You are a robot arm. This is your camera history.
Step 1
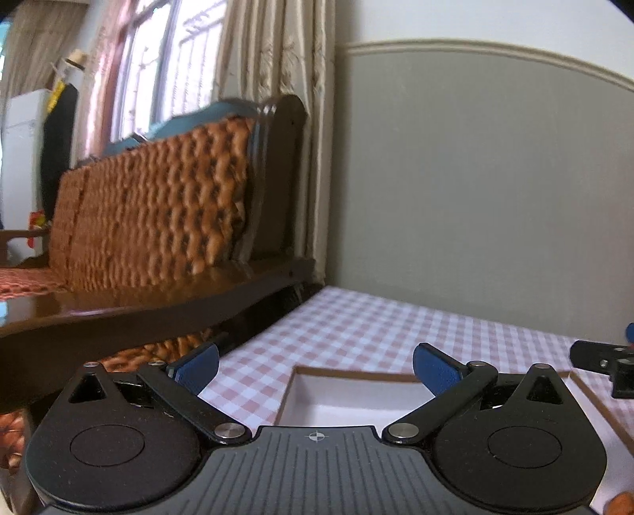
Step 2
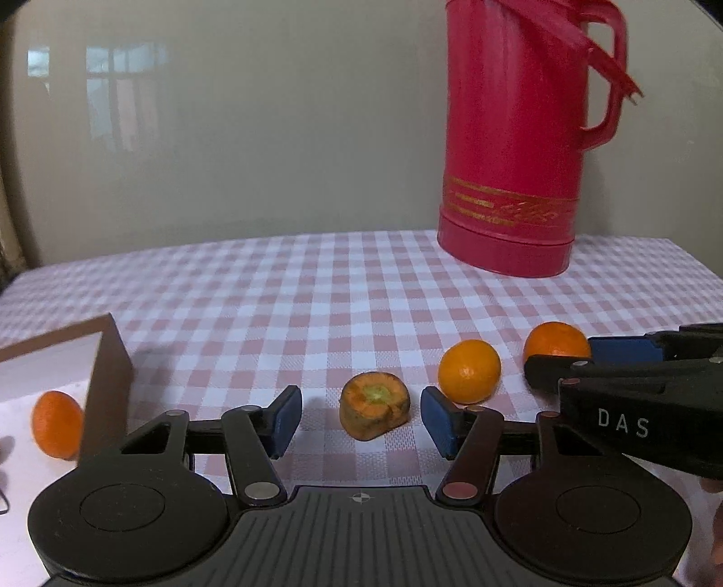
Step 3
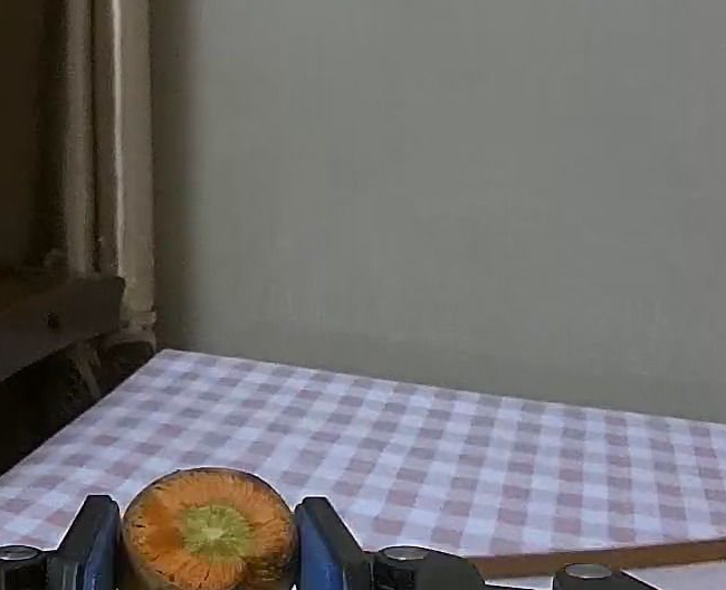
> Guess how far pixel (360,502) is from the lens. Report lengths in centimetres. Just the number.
42.3
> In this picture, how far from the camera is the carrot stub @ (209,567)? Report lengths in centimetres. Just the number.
12.7
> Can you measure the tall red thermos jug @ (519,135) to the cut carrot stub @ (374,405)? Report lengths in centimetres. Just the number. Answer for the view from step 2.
24.1
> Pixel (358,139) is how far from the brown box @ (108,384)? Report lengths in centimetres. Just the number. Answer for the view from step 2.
35.1
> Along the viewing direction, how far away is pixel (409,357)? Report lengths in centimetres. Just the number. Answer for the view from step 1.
36.6
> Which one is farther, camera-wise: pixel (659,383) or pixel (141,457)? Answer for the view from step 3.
pixel (659,383)
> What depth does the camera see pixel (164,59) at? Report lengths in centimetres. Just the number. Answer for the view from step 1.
96.1
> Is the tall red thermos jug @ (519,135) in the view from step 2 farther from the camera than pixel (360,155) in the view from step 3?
No
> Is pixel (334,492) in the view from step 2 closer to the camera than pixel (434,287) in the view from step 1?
Yes
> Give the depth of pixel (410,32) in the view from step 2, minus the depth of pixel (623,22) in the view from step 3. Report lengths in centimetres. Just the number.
-25.6
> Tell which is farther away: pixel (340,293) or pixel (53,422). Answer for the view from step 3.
pixel (340,293)
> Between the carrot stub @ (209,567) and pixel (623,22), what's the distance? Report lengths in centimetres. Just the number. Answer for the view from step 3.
51.8
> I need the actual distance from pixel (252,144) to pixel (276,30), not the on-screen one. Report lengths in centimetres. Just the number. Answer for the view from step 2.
14.9
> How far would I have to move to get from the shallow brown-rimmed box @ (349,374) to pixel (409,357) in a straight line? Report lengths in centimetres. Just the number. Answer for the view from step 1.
14.3
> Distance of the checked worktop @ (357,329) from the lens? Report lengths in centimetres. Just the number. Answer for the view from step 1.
44.0
